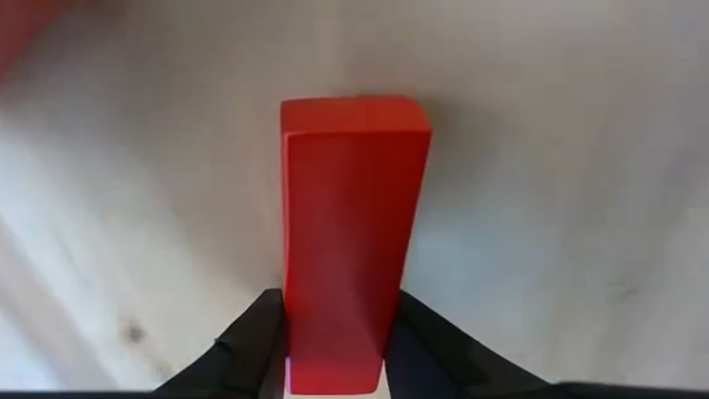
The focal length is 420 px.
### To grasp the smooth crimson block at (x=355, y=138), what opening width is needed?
Just about 2.3 centimetres.

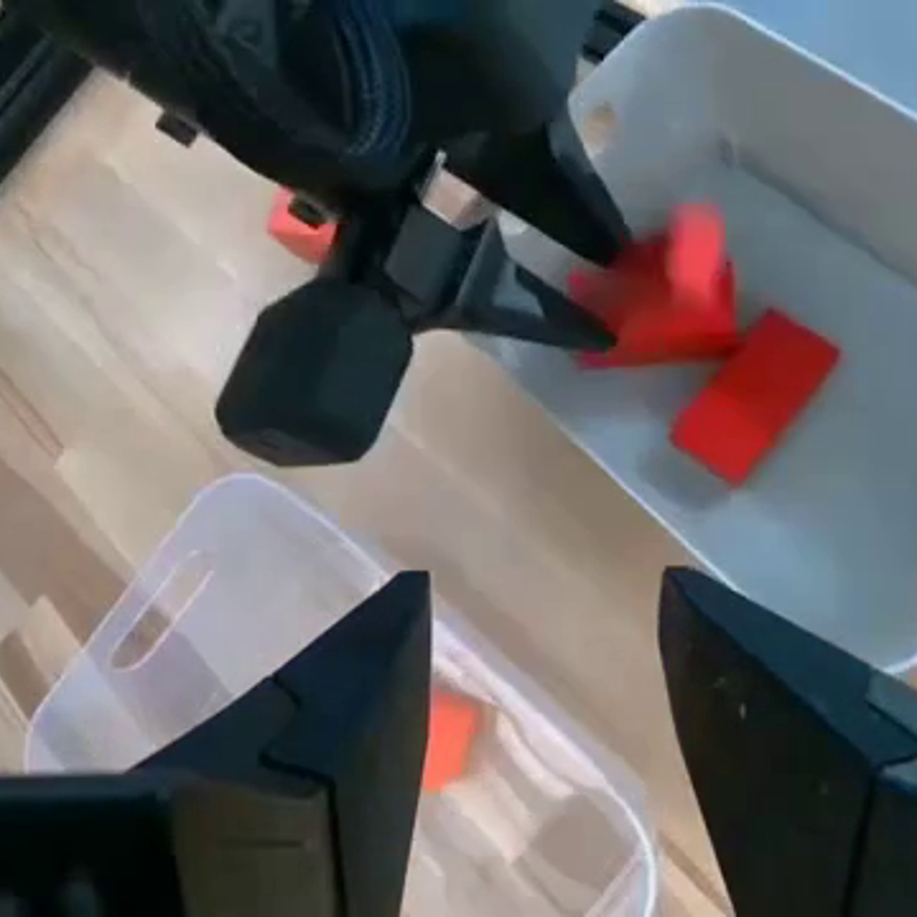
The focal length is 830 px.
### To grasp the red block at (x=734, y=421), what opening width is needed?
Just about 3.2 centimetres.

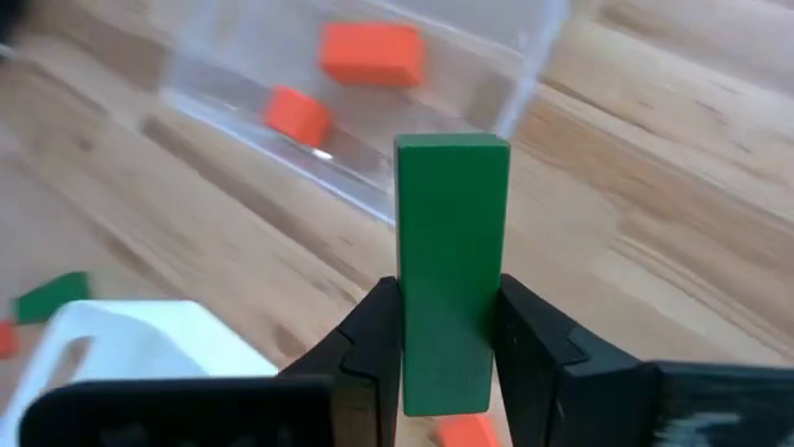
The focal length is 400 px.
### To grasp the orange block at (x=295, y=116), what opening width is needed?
Just about 2.9 centimetres.

